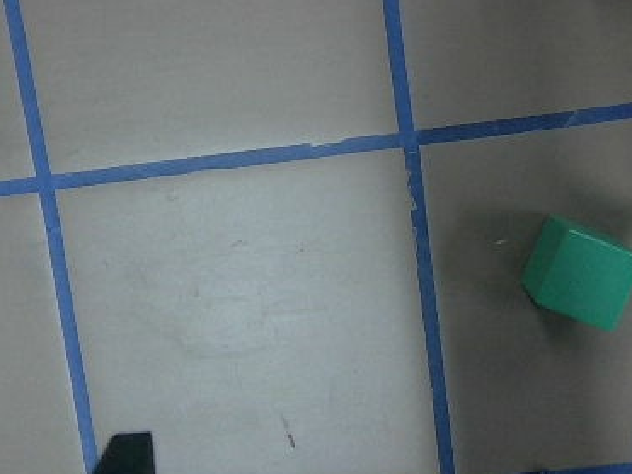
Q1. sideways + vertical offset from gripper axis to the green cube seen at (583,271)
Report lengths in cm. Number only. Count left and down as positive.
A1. (-13.4, 4.1)

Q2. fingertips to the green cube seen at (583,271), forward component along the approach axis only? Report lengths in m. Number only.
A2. 0.300

